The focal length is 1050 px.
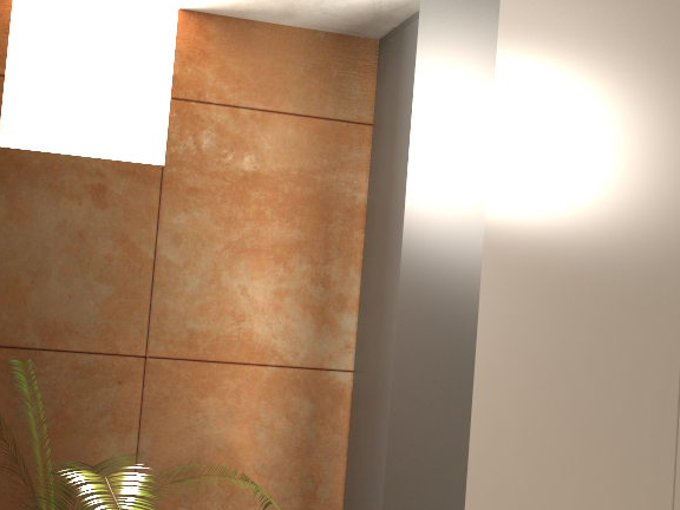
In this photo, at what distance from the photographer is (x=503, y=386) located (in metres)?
2.33

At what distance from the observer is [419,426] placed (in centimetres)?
309

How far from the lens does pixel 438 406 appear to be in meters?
3.01

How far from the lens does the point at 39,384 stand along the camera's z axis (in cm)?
372

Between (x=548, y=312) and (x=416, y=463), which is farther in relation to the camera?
(x=416, y=463)

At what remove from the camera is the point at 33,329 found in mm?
3727

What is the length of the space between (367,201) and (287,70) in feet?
1.96

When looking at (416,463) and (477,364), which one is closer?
(477,364)

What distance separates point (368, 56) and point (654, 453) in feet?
8.72

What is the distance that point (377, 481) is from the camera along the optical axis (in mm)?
3692

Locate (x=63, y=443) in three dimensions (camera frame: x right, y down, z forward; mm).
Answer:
(-999, 680, 3742)

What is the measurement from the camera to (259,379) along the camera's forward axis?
396 cm

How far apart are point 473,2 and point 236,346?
160 cm

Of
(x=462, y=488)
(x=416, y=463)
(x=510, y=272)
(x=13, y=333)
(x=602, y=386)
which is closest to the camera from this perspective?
(x=602, y=386)

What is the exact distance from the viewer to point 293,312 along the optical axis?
4013 mm

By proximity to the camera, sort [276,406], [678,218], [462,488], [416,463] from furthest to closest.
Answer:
1. [276,406]
2. [416,463]
3. [462,488]
4. [678,218]

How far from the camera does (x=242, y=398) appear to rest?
3940 millimetres

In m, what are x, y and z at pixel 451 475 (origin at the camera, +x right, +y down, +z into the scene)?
(0.31, 0.61, 2.91)

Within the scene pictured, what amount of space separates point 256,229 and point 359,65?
0.78m

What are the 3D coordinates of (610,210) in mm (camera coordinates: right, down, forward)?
(506, -83, 1978)

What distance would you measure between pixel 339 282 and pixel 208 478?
0.89 metres

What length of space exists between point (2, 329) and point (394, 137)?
1.58 m

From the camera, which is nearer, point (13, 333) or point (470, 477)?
point (470, 477)
